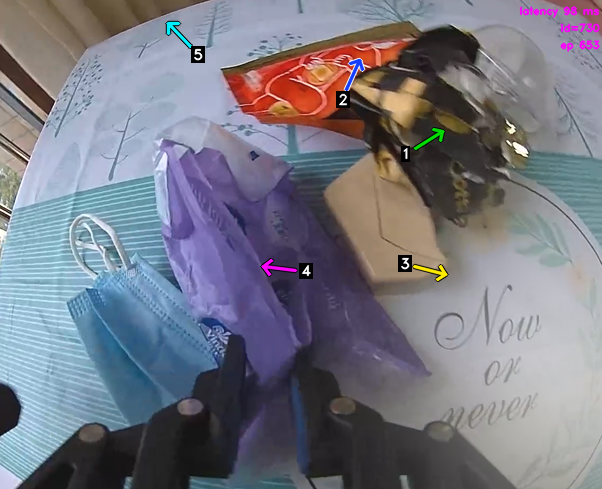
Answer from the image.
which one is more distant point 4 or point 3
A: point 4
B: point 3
B
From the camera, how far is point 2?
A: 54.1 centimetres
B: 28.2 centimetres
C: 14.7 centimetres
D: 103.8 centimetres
C
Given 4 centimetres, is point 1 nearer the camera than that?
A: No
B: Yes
A
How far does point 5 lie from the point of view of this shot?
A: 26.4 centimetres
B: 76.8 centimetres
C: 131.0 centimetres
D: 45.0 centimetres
A
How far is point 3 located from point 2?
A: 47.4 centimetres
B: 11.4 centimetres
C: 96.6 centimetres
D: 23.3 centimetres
B
